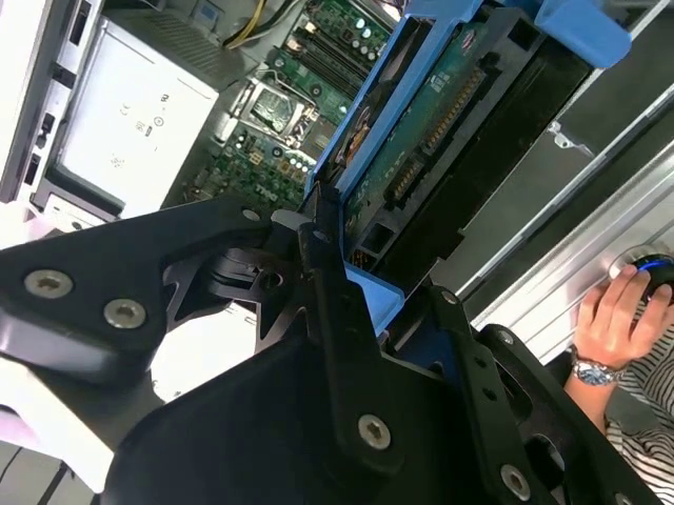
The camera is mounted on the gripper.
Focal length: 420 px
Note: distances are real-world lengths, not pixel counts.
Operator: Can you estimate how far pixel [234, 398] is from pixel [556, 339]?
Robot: 63.6 centimeters
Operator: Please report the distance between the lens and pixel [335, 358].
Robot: 7.5 centimeters
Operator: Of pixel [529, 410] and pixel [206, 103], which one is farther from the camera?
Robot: pixel [206, 103]
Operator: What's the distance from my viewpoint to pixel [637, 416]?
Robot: 88.7 centimeters
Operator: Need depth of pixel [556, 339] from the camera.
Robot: 59.8 centimeters
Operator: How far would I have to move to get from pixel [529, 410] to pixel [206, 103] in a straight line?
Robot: 26.0 centimeters
